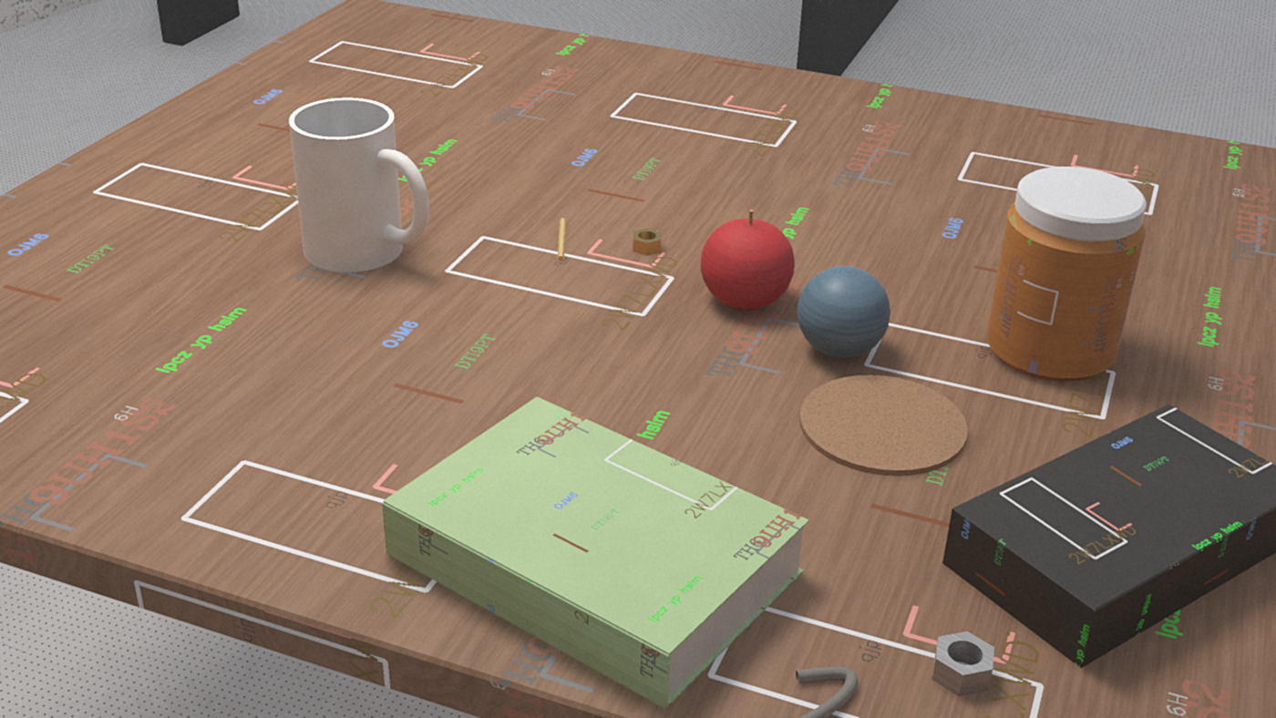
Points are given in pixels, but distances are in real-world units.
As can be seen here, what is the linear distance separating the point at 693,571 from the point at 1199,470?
0.277m

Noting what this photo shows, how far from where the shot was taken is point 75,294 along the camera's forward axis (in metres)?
0.959

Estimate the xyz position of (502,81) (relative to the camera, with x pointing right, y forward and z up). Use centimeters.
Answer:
(-11.8, 128.6, 24.2)

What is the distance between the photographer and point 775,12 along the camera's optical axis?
329.5 centimetres

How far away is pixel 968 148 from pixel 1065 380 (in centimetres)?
34.3

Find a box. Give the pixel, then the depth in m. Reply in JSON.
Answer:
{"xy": [1117, 532], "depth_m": 0.719}

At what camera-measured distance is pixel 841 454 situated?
824 millimetres

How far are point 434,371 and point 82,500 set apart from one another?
0.706 ft

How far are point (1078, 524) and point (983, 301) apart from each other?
28.5 cm

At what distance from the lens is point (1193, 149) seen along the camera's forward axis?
1.198 m

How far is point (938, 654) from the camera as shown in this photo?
2.223ft

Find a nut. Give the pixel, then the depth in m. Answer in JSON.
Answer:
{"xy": [967, 654], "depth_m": 0.689}

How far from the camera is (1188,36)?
3.226 meters

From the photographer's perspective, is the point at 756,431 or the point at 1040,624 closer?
the point at 1040,624

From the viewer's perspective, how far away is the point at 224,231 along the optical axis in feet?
3.405

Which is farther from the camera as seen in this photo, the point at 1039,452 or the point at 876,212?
the point at 876,212

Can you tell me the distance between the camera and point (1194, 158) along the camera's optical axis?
46.65 inches

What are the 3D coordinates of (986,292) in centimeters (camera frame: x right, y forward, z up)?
(23.4, 99.1, 4.4)

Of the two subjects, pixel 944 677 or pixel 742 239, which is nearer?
pixel 944 677
